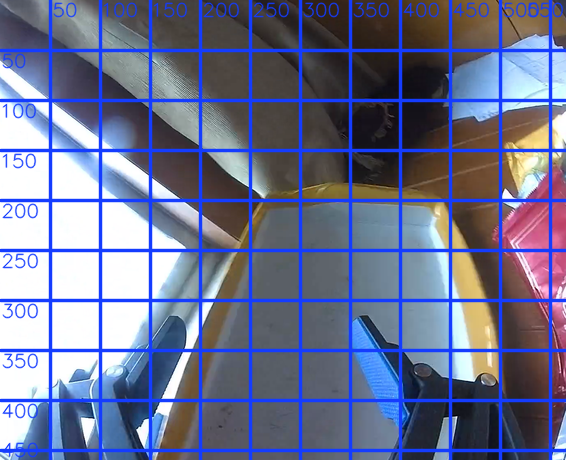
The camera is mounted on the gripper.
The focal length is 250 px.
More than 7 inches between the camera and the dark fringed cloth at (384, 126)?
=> Yes
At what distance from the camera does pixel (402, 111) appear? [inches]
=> About 15.1 inches
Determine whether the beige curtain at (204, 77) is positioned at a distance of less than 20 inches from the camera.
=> Yes
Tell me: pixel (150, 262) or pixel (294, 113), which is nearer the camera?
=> Pixel (294, 113)
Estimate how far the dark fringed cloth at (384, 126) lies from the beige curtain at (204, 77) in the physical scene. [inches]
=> About 12.0 inches
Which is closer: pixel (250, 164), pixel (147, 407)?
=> Pixel (147, 407)
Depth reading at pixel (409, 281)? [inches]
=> About 7.4 inches
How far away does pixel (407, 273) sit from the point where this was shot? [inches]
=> About 7.7 inches
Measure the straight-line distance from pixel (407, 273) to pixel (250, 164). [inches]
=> About 8.3 inches
